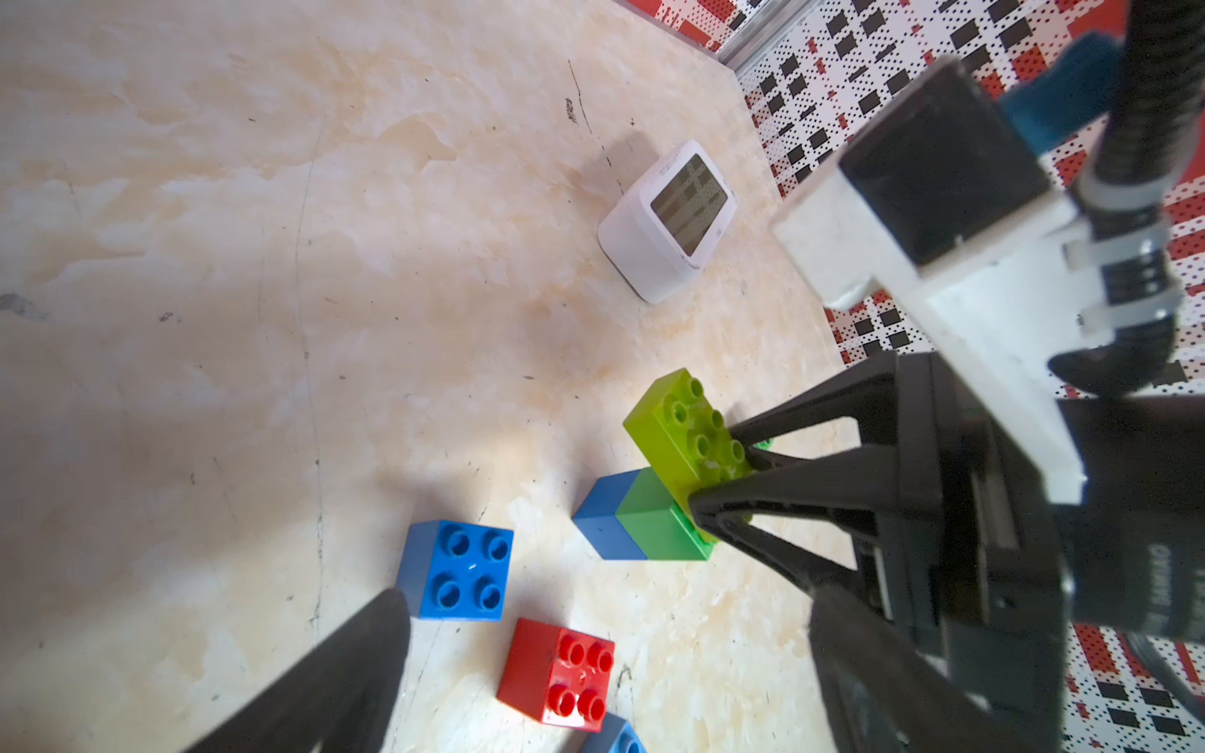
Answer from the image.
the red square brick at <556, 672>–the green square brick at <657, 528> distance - 7 cm
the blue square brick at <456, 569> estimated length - 4 cm
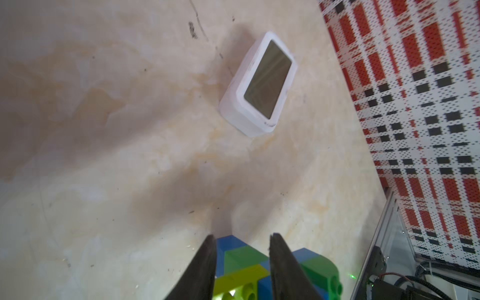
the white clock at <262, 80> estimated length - 14 cm
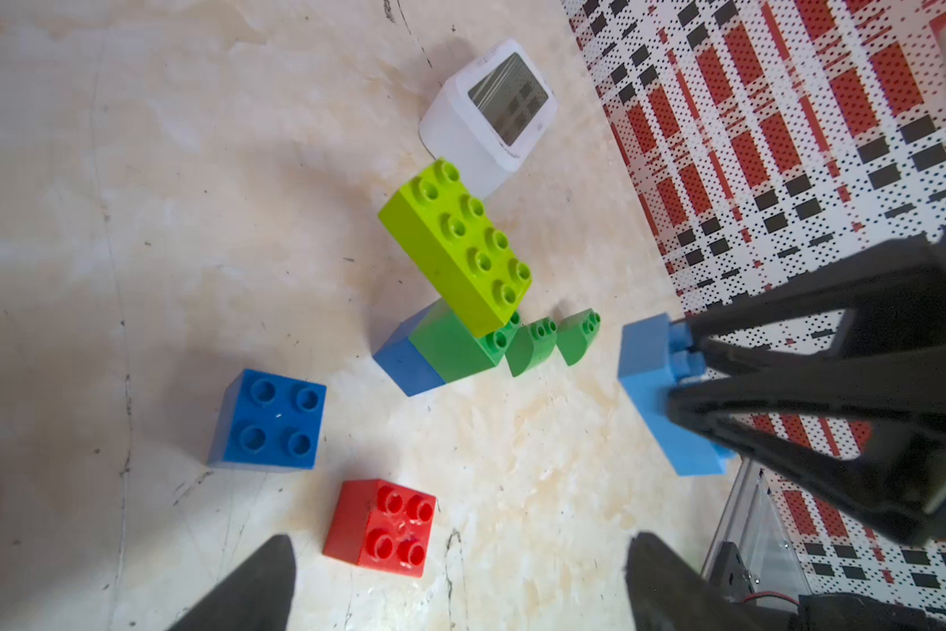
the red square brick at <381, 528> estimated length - 5 cm
